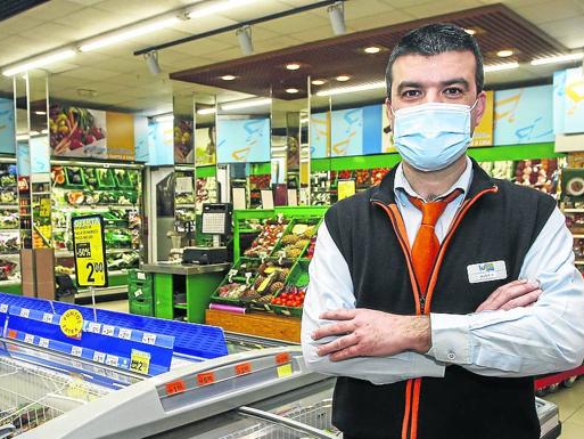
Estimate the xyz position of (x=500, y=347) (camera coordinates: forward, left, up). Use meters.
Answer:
(1.20, -0.43, -0.27)

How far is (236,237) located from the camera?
7.34m

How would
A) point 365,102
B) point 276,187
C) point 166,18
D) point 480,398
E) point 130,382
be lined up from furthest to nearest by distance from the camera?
point 365,102 > point 276,187 > point 166,18 > point 130,382 > point 480,398

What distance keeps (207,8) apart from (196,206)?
434 centimetres

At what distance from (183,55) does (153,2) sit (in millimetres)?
2184

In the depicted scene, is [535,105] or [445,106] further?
[535,105]

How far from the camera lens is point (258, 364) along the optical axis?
206 cm

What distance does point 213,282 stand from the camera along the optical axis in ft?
23.2

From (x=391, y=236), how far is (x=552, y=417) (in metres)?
1.53

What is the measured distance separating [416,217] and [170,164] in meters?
12.3

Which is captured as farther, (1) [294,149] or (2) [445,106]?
(1) [294,149]

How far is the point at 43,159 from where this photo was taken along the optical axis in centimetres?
1131

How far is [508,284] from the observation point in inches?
49.7

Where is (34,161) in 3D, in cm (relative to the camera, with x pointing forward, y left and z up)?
(1131, 491, 111)

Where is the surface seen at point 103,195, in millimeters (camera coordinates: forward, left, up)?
(12495, 3999, 506)

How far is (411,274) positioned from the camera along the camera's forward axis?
132cm

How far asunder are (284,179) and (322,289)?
1166 cm

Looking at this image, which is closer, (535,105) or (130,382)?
(130,382)

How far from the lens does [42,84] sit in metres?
10.3

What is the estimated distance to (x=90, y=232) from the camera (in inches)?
118

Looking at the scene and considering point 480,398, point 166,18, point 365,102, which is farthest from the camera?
point 365,102

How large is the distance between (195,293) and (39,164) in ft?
20.3

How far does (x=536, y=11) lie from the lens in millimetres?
6590
